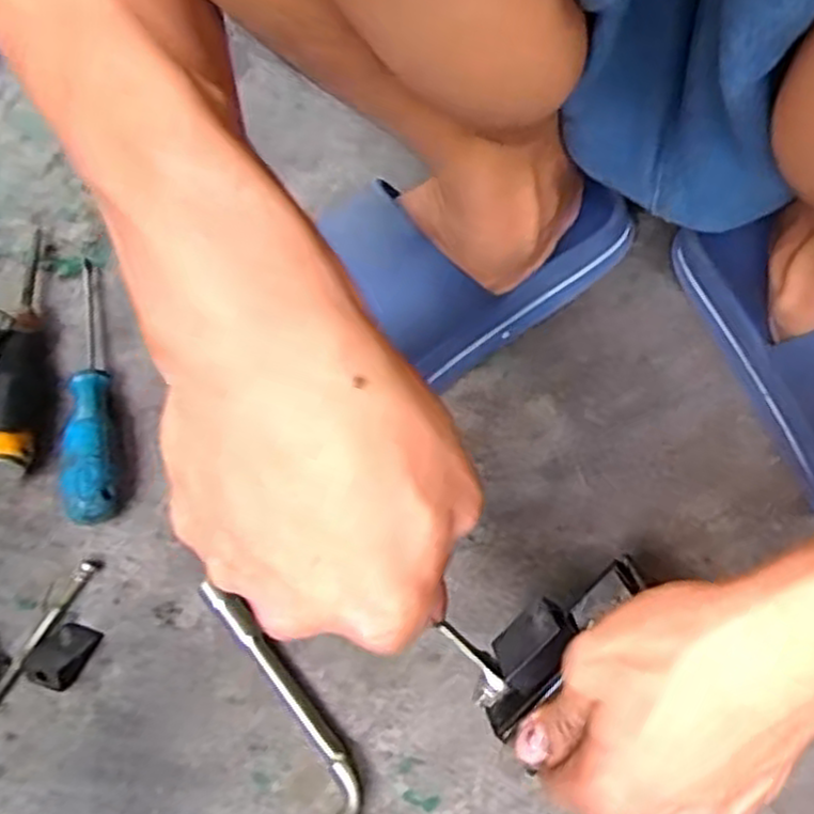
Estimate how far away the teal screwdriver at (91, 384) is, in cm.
46.4
